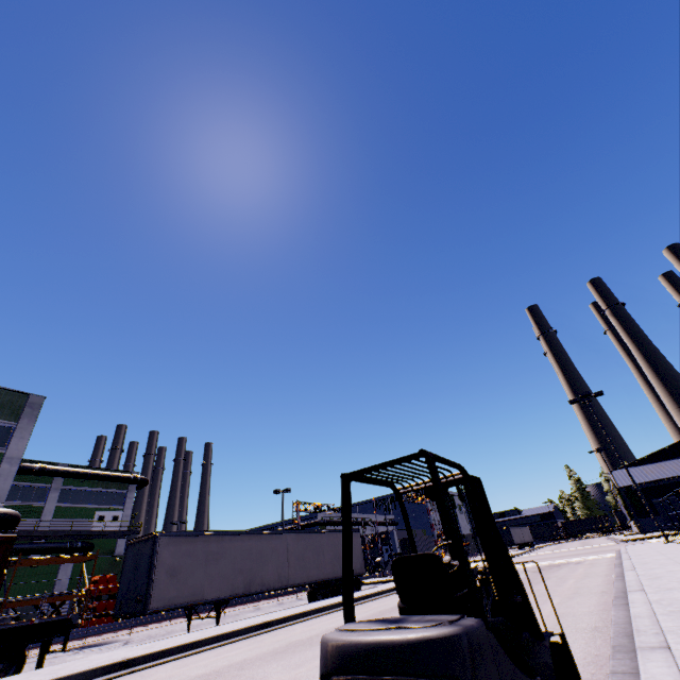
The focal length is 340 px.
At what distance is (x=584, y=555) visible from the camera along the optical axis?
2664 cm

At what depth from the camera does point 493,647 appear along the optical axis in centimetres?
202

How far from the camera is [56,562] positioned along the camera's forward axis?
23969 millimetres

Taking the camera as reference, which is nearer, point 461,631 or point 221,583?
point 461,631

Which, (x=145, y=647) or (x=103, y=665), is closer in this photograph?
(x=103, y=665)

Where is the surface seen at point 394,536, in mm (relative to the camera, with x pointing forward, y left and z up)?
(68250, -10984, -39350)

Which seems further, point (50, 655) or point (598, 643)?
point (50, 655)

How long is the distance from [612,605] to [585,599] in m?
1.80

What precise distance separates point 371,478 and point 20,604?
3007 cm

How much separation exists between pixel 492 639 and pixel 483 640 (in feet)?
0.56

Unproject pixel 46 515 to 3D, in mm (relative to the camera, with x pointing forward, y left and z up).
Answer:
(35281, 30485, -18247)

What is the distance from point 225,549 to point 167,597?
314cm

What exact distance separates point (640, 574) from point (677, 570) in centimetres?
93

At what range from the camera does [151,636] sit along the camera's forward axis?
17.0 m

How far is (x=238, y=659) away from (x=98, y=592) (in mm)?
23228

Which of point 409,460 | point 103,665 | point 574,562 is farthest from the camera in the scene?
point 574,562

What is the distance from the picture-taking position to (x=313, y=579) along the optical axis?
20.1 meters

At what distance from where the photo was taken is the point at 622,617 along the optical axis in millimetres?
6480

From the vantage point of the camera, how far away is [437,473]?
8.77 feet

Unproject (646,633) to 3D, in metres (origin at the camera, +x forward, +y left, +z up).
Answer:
(4.52, -4.08, -3.91)

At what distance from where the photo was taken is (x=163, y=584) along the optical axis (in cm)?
1401

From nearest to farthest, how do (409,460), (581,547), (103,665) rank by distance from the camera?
(409,460) → (103,665) → (581,547)

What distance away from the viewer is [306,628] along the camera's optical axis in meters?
11.5
